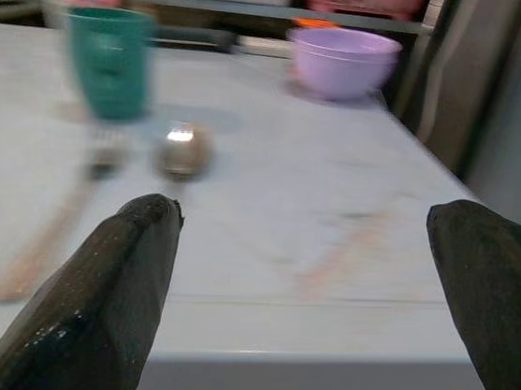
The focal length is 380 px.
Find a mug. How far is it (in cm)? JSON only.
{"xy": [108, 37], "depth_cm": 31.1}
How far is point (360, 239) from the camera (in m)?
0.23
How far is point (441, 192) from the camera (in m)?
0.30
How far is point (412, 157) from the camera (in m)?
0.36
